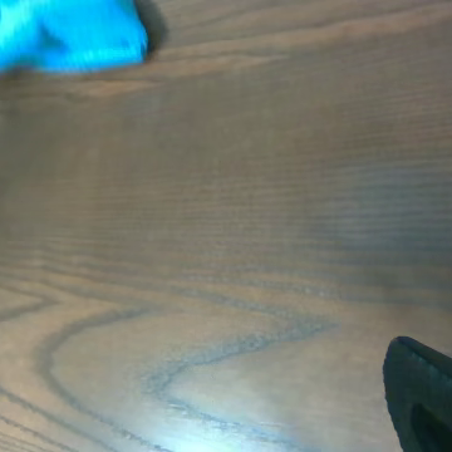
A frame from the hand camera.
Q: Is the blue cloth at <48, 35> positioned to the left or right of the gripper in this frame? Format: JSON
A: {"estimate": "left"}
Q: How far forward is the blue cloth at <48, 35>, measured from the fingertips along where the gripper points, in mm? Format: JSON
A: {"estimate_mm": 278}
